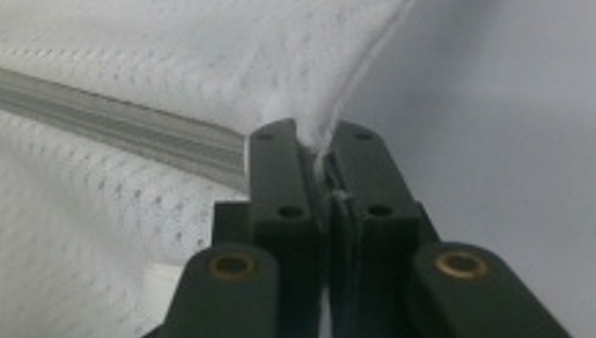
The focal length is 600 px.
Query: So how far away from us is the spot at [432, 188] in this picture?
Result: roughly 14.3cm
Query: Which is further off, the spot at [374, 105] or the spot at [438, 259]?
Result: the spot at [374, 105]
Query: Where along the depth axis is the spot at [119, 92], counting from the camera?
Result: roughly 18.8cm
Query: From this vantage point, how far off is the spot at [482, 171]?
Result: roughly 13.9cm
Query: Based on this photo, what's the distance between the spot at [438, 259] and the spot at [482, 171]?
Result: roughly 7.0cm
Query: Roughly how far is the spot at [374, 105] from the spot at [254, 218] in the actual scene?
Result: roughly 8.5cm
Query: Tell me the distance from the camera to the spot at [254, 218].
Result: roughly 8.1cm
